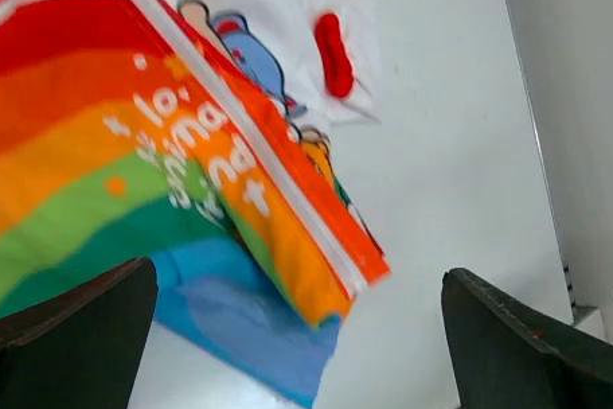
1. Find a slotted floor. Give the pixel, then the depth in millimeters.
I can't see the slotted floor here.
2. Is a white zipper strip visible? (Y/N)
Y
